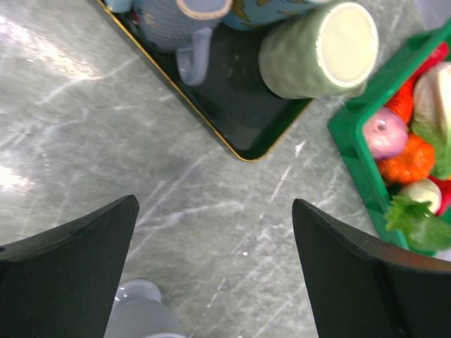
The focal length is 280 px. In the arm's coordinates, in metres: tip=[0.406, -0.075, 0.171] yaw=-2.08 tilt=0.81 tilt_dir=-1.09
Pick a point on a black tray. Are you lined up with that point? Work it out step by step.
Black tray: pixel (249, 117)
Spot straight below the gripper: (143, 157)
Gap right in the image ~ 0.122 m
Gap up in the image ~ 0.038 m
Image right, in the arm's axes = (cos(yaw), sin(yaw)) = (cos(-2.08), sin(-2.08)) = (-0.487, -0.873)
Image up, in the arm's axes = (-sin(yaw), cos(yaw)) = (0.873, -0.487)
Move = gap right * image right + gap up * image up = 0.122 * (-0.487, -0.873) + 0.038 * (0.873, -0.487) = (-0.026, -0.125) m
Target = tip + move = (0.406, -0.075) + (-0.026, -0.125) = (0.380, -0.200) m
Distance to move = sqrt((-0.026)**2 + (-0.125)**2) = 0.128 m
Lined up (within 0.02 m)? 0.128 >= 0.02, so no
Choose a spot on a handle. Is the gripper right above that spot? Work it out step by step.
Handle: pixel (193, 56)
Spot straight below the gripper: (143, 157)
Gap right in the image ~ 0.028 m
Gap up in the image ~ 0.090 m
Image right, in the arm's axes = (cos(yaw), sin(yaw)) = (cos(-2.08), sin(-2.08)) = (-0.487, -0.873)
Image up, in the arm's axes = (-sin(yaw), cos(yaw)) = (0.873, -0.487)
Move = gap right * image right + gap up * image up = 0.028 * (-0.487, -0.873) + 0.090 * (0.873, -0.487) = (0.065, -0.068) m
Target = tip + move = (0.406, -0.075) + (0.065, -0.068) = (0.471, -0.143) m
Distance to move = sqrt(0.065**2 + (-0.068)**2) = 0.094 m
Lined up (within 0.02 m)? 0.094 >= 0.02, so no
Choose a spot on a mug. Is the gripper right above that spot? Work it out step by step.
Mug: pixel (320, 54)
Spot straight below the gripper: (143, 157)
Gap right in the image ~ 0.130 m
Gap up in the image ~ 0.095 m
Image right, in the arm's axes = (cos(yaw), sin(yaw)) = (cos(-2.08), sin(-2.08)) = (-0.487, -0.873)
Image up, in the arm's axes = (-sin(yaw), cos(yaw)) = (0.873, -0.487)
Move = gap right * image right + gap up * image up = 0.130 * (-0.487, -0.873) + 0.095 * (0.873, -0.487) = (0.020, -0.160) m
Target = tip + move = (0.406, -0.075) + (0.020, -0.160) = (0.426, -0.235) m
Distance to move = sqrt(0.020**2 + (-0.160)**2) = 0.161 m
Lined up (within 0.02 m)? 0.161 >= 0.02, so no
